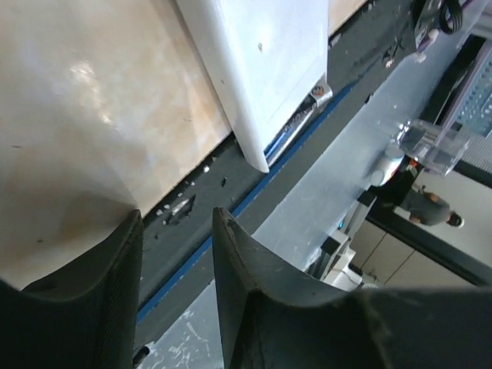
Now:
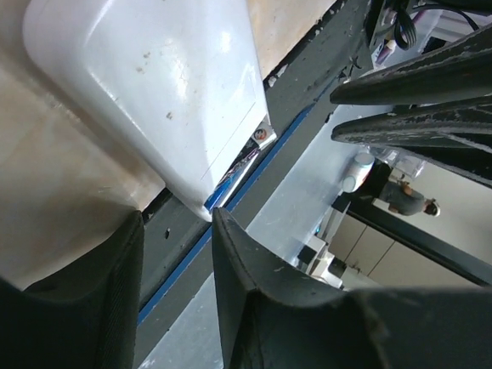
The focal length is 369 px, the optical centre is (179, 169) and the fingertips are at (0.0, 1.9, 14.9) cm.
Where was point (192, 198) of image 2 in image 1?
[255, 139]
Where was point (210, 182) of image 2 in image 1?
[271, 129]
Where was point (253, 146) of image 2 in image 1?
[311, 102]
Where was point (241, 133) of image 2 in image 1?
[303, 86]
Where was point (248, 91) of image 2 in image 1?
[317, 43]
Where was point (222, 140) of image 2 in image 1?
[289, 87]
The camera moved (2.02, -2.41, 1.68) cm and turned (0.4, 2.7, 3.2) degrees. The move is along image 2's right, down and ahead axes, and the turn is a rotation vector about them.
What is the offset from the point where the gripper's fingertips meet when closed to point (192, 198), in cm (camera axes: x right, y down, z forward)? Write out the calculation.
Same point in image 1: (255, 139)
Lens distortion: small
With the camera's turn undone = (255, 139) rotated by (-0.4, -2.7, -3.2) degrees = (235, 138)
Shift in y = 138 − 198 = -60 px
Pixels from centre = 138 − 169 = -31 px
Depth = (focal length × move down − pixels from centre × move ahead) / shift = (369 × (-2.41) − (-31) × 1.68) / (-60) = (-889.29 − (-52.08)) / (-60) = -837.21 / (-60) = 14.0 cm
Right of the camera = (x − centre x) × depth / focal length = (192 − 179) × 14.0 / 369 = 0.5 cm
Down from the camera = (y − centre y) × depth / focal length = (198 − 169) × 14.0 / 369 = 1.1 cm
Offset = (right, down, depth) − fingertips = (0.5, 1.1, 14.0) − (0.0, 1.9, 14.9) = (0.5, -0.8, -0.9) cm
Between the fingers? maybe
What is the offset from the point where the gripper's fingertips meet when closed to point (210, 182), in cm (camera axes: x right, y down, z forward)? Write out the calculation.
Same point in image 1: (271, 129)
Lens distortion: small
With the camera's turn undone = (271, 129) rotated by (-0.4, -2.7, -3.2) degrees = (250, 127)
Shift in y = 127 − 182 = -55 px
Pixels from centre = 127 − 169 = -42 px
Depth = (focal length × move down − pixels from centre × move ahead) / shift = (369 × (-2.41) − (-42) × 1.68) / (-55) = (-889.29 − (-70.56)) / (-55) = -818.73 / (-55) = 14.9 cm
Right of the camera = (x − centre x) × depth / focal length = (210 − 179) × 14.9 / 369 = 1.3 cm
Down from the camera = (y − centre y) × depth / focal length = (182 − 169) × 14.9 / 369 = 0.5 cm
Offset = (right, down, depth) − fingertips = (1.3, 0.5, 14.9) − (0.0, 1.9, 14.9) = (1.3, -1.4, 0.0) cm
Between the fingers? maybe
